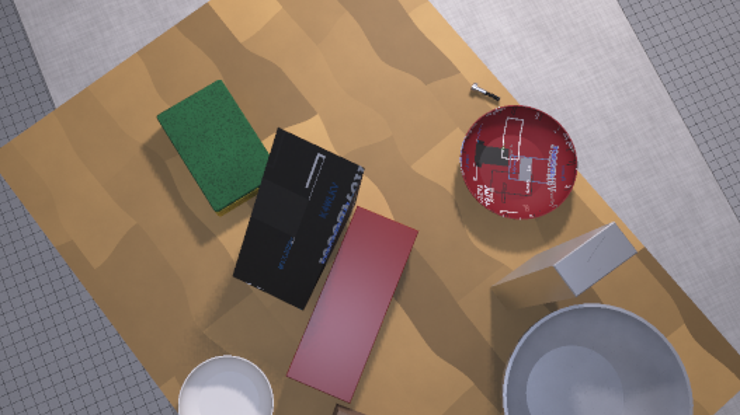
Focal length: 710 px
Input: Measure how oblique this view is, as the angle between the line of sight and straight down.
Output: 12 degrees
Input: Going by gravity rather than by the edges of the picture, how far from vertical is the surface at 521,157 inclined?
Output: 90 degrees
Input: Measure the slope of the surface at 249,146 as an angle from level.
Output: 0 degrees
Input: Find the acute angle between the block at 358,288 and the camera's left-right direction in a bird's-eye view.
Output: 68 degrees
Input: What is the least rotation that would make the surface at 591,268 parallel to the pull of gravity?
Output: 90 degrees
